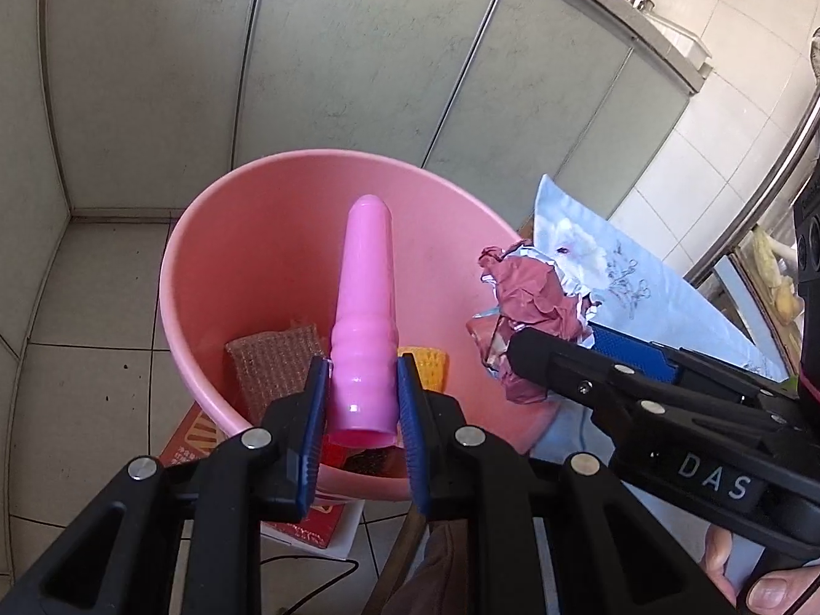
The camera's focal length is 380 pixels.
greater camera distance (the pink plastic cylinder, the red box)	red box
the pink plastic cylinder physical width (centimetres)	2
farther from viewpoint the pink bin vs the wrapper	pink bin
